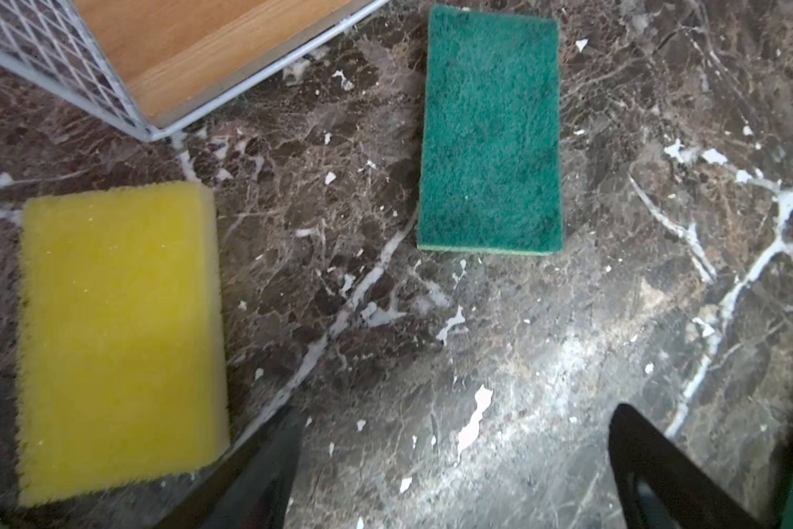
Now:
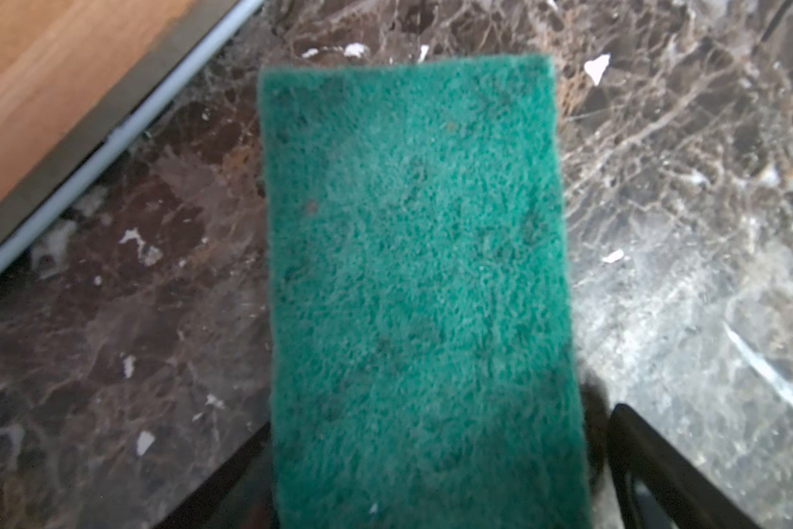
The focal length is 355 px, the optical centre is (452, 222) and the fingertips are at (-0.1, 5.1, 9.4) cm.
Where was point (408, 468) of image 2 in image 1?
[483, 183]
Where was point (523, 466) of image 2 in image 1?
[534, 188]
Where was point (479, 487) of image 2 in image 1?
[514, 194]
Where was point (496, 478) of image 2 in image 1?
[522, 192]
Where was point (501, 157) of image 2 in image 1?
[534, 59]
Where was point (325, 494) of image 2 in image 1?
[444, 189]
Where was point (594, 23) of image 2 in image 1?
[582, 24]
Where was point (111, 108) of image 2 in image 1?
[351, 7]
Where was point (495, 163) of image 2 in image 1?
[531, 61]
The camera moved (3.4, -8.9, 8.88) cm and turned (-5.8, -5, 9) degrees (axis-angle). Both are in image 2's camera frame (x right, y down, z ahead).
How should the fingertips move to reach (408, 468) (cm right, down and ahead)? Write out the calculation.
Match in image 1: (483, 183)
Lens distortion: small
Without the rotation = (483, 183) rotated by (5.8, 5, -9) degrees = (506, 139)
Parallax in y = 139 - 468 = -329 px
Pixels from centre = 139 - 222 = -83 px
Depth = (focal length * move down - pixels from centre * move ahead) / parallax = (355 * (-8.9) - (-83) * 8.88) / (-329) = (-3159.5 - (-737.04)) / (-329) = -2422.46 / (-329) = 7.4 cm
Right of the camera: about -0.9 cm
Down from the camera: about 4.8 cm
From the fingertips = (right, down, depth) - fingertips = (-0.9, 4.8, 7.4) - (-0.1, 5.1, 9.4) = (-0.8, -0.3, -2.0) cm
Between the fingers? maybe
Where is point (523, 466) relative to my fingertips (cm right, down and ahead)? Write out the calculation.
Match in image 1: (534, 188)
Lens distortion: small
Without the rotation = (534, 188) rotated by (5.8, 5, -9) degrees = (559, 135)
Parallax in y = 135 - 466 = -331 px
Pixels from centre = 135 - 222 = -87 px
Depth = (focal length * move down - pixels from centre * move ahead) / parallax = (355 * (-8.9) - (-87) * 8.88) / (-331) = (-3159.5 - (-772.56)) / (-331) = -2386.94 / (-331) = 7.2 cm
Right of the camera: about 1.5 cm
Down from the camera: about 4.7 cm
From the fingertips = (right, down, depth) - fingertips = (1.5, 4.7, 7.2) - (-0.1, 5.1, 9.4) = (1.6, -0.4, -2.2) cm
Between the fingers? maybe
